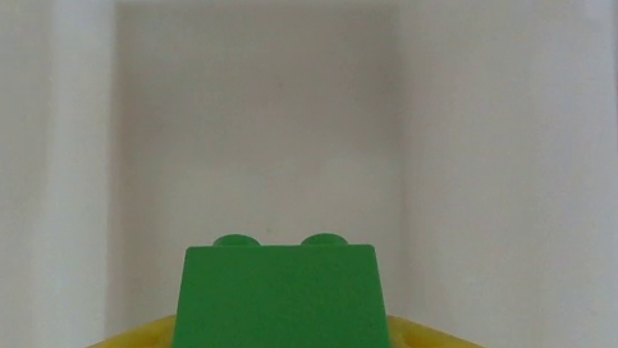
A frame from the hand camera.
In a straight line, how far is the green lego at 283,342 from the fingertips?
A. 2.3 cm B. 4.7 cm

A.

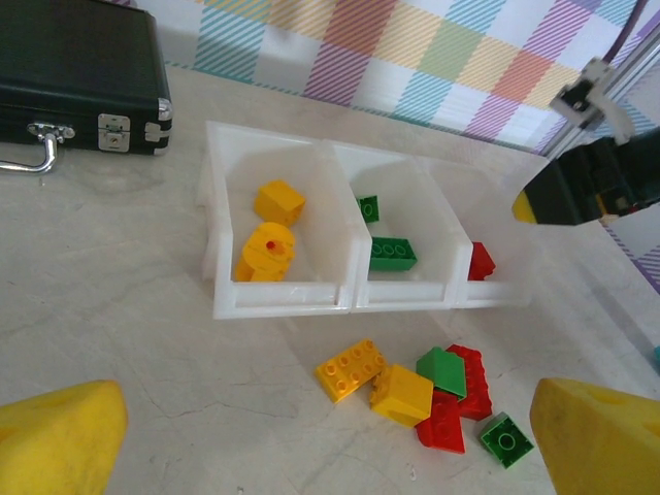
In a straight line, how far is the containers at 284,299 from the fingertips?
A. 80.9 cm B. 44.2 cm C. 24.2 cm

C.

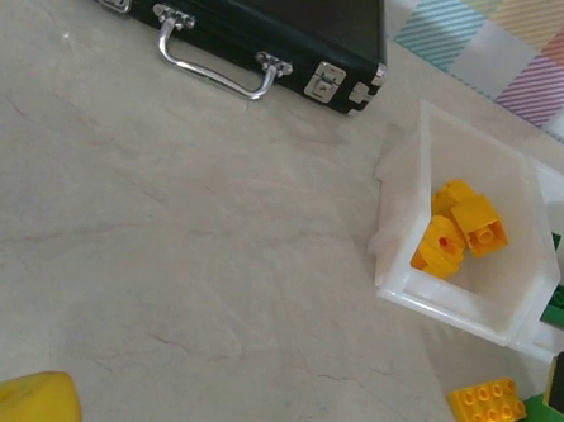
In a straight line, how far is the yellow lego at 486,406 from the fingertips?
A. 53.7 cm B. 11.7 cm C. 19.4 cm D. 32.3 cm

D.

